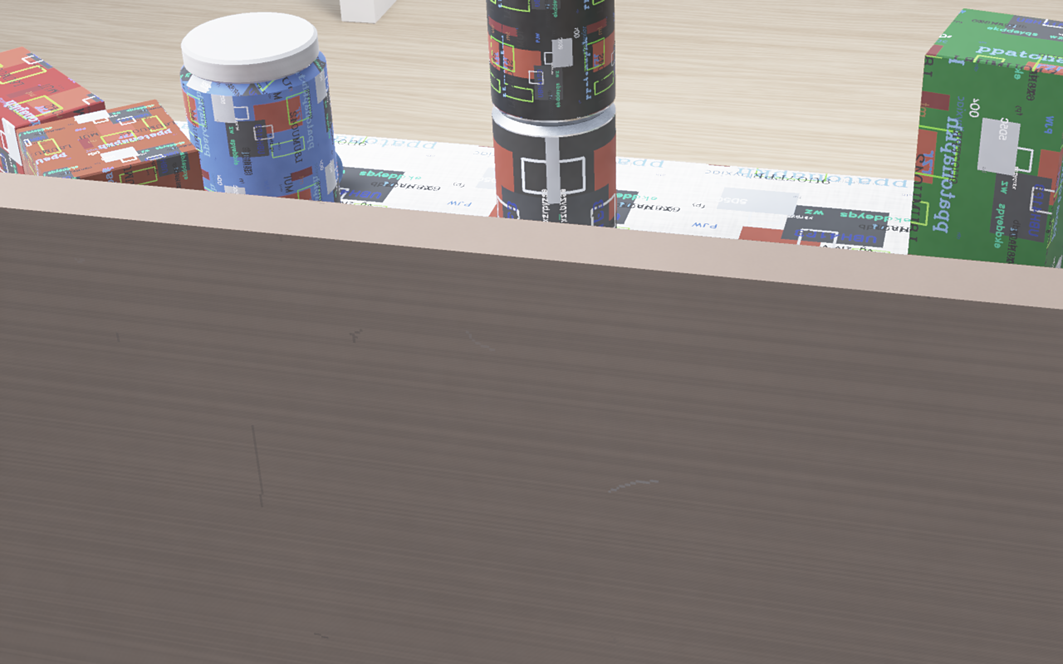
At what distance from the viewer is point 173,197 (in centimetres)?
47.0

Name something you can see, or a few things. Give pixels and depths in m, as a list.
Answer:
- jar (261, 107): 0.998 m

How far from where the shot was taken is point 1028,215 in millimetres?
890

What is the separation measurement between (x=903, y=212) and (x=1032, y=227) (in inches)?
8.90

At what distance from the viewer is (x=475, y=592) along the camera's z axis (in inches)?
19.53

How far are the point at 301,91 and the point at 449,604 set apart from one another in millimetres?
563

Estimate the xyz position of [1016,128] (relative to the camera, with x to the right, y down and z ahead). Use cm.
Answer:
(24.7, -10.4, 87.1)

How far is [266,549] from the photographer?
1.670 feet

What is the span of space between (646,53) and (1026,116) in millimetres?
2906

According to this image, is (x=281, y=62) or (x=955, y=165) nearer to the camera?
(x=955, y=165)

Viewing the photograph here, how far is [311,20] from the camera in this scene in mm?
3978

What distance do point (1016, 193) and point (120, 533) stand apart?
54.3 cm

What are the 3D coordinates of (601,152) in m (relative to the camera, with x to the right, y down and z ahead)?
(0.041, -0.106, 1.006)

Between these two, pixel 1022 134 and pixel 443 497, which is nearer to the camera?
pixel 443 497

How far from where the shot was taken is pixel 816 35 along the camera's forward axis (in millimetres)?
3782

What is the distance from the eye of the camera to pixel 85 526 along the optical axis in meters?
0.52

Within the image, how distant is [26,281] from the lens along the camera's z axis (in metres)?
0.48

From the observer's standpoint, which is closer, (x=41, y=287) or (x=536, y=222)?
(x=536, y=222)
